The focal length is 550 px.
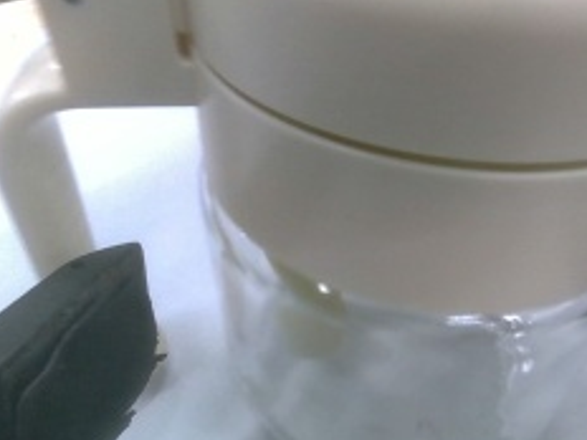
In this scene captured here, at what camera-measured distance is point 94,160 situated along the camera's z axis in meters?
0.21

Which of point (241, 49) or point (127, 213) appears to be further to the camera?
point (127, 213)

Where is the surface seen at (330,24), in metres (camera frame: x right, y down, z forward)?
(0.004, -0.020, 0.055)

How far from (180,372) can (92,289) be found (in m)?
0.07

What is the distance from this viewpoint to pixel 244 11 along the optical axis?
0.200ft

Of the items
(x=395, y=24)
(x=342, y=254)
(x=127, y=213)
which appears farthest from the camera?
(x=127, y=213)

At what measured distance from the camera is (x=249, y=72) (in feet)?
0.21

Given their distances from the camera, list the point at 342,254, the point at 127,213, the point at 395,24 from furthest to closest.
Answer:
1. the point at 127,213
2. the point at 342,254
3. the point at 395,24

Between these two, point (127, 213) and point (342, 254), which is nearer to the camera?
point (342, 254)

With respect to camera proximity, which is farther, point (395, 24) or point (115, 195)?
point (115, 195)

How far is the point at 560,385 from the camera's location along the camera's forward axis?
140 millimetres

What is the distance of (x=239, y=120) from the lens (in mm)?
71

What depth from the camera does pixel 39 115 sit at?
87mm

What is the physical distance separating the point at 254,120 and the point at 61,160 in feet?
0.16

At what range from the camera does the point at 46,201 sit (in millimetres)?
101

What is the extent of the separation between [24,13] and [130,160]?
215 mm

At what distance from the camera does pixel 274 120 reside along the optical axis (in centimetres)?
6.6

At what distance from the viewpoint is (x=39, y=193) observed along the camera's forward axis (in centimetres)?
9.9

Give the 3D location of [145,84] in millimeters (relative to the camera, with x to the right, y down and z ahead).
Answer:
(-21, -19, 80)

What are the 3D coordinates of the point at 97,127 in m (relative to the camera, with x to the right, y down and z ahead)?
(-0.078, -0.037, 0.230)

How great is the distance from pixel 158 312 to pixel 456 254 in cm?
11.2

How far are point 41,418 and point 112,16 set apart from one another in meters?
0.05

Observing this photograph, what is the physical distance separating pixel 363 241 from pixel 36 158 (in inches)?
2.31
